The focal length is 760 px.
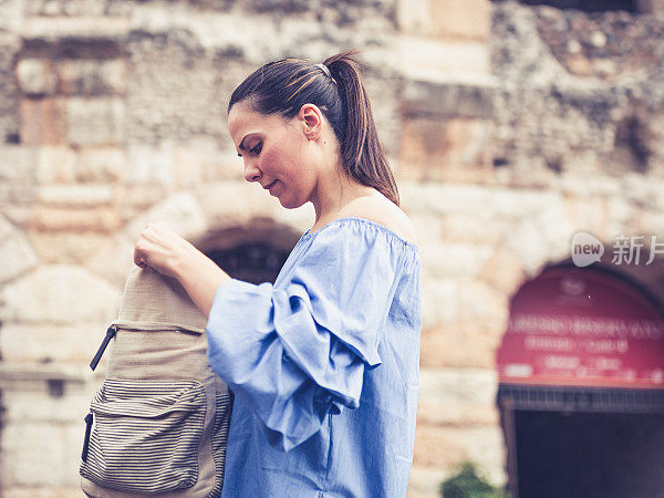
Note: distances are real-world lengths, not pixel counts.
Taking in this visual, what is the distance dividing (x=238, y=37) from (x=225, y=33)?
10 cm

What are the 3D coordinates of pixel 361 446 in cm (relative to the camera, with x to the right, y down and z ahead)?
(5, 35, 134)

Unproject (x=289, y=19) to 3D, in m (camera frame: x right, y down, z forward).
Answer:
(-0.31, -1.70, 5.61)

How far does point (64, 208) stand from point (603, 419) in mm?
5684

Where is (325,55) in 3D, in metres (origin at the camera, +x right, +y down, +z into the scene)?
(-0.04, -1.40, 5.51)

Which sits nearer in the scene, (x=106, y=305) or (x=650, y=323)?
(x=106, y=305)

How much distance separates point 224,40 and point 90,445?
4.50m

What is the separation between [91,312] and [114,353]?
3774mm

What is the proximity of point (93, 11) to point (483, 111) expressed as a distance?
2.87 m

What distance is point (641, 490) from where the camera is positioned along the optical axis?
269 inches

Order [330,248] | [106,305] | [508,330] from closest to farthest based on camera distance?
[330,248] → [106,305] → [508,330]

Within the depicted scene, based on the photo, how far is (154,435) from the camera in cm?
131

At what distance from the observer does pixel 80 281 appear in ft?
16.6

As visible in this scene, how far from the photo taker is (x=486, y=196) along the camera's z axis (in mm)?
5612

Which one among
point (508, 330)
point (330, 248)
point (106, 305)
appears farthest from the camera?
point (508, 330)

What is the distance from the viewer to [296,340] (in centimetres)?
119

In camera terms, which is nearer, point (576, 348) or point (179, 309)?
point (179, 309)

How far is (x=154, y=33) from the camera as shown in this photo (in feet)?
17.6

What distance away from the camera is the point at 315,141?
58.3 inches

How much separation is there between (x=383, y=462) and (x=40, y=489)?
405cm

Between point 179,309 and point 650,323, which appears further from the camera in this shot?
point 650,323

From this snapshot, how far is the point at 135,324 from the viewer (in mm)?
1380

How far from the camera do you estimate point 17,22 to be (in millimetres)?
5452
